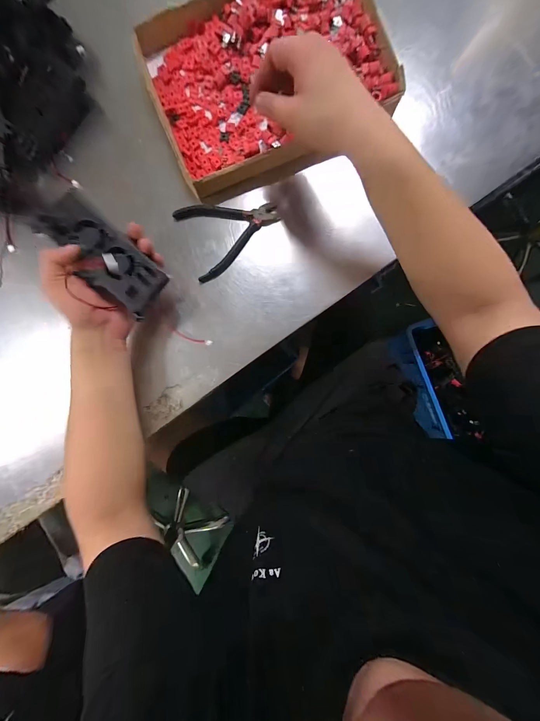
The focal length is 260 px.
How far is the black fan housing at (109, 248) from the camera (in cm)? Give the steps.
Opposite edges: (45, 202), (154, 302)
True span across the view ≈ 17.2 cm
Apparent span = √((154 − 45)² + (302 − 202)²) = 148 px
Depth = focal length × true span ÷ apparent span = 260 × 17.2 ÷ 148 = 30.2 cm
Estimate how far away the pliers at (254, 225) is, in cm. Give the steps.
Opposite edges: (199, 282), (276, 207)
True span across the view ≈ 15.7 cm
Apparent span = √((276 − 199)² + (282 − 207)²) = 107 px
Depth = focal length × true span ÷ apparent span = 260 × 15.7 ÷ 107 = 38.1 cm
